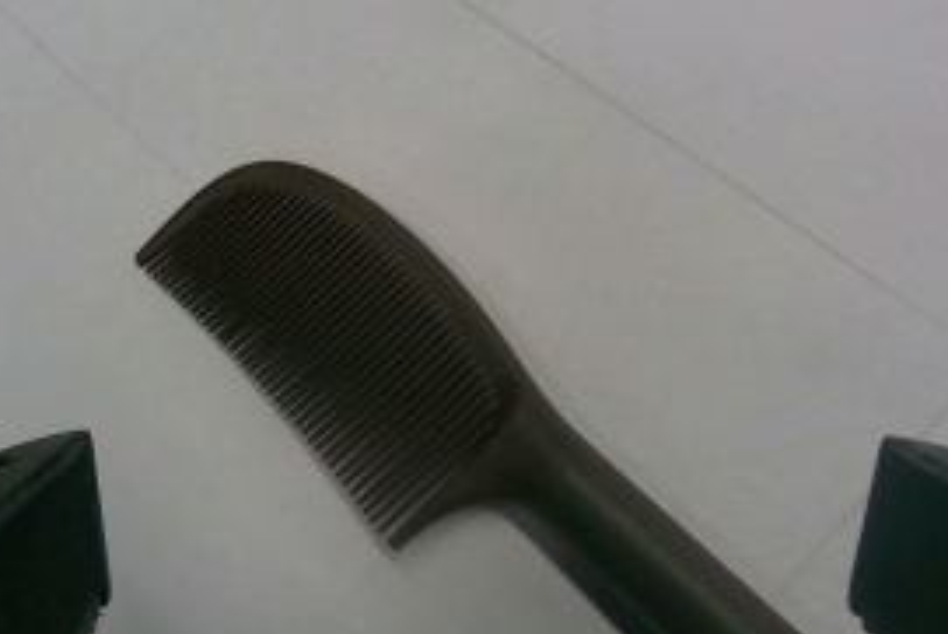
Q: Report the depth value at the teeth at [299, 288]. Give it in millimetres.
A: 184mm.
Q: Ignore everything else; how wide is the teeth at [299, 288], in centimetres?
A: Best guess: 4.5cm.
